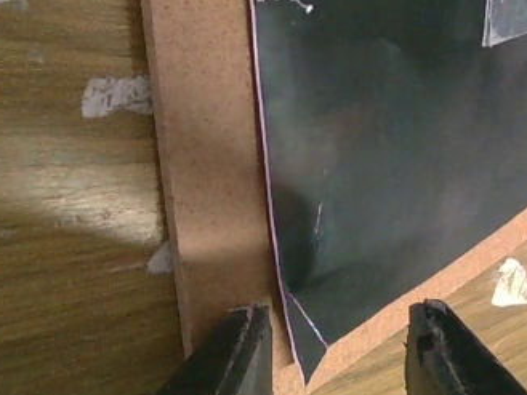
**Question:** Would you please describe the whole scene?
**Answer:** A brown board lies on a worn wooden surface with pale patches on it. A dark, thin sheet with a creased corner covers much of the board. Two dark gripper fingertips are visible at the bottom edge of the photo.

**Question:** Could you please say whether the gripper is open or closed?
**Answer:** The gripper is open.

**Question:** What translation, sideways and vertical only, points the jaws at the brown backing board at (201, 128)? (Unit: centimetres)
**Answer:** 1.8 cm left; 3.6 cm up

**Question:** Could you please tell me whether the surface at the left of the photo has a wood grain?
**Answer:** Yes, the surface at the left shows a wood grain.

